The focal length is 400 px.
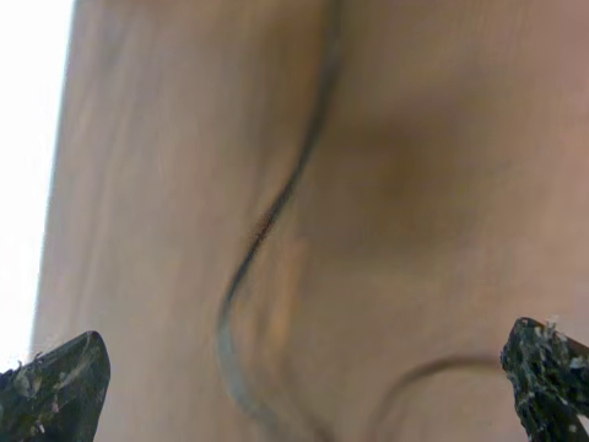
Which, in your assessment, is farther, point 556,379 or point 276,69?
point 276,69

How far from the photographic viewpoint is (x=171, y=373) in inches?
12.85

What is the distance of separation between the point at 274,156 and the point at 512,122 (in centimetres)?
14.4

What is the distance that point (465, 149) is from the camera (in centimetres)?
20.0

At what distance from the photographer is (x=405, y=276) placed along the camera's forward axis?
21.7cm

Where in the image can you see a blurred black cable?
[271, 216]

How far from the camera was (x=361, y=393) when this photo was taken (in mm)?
230

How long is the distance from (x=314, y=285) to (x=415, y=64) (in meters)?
0.141

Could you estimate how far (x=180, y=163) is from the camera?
0.325 metres

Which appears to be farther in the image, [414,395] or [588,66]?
[414,395]

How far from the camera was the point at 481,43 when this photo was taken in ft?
0.646

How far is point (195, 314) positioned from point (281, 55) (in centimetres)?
20.2

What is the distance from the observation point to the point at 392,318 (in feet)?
0.724

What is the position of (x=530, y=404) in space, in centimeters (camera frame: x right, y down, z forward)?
(4.8, 3.7, 8.0)

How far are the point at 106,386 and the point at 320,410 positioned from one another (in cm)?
17.5

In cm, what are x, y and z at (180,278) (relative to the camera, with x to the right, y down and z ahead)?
(-9.2, 4.6, 32.2)

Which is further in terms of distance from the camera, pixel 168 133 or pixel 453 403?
pixel 168 133

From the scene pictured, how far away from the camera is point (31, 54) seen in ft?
1.387
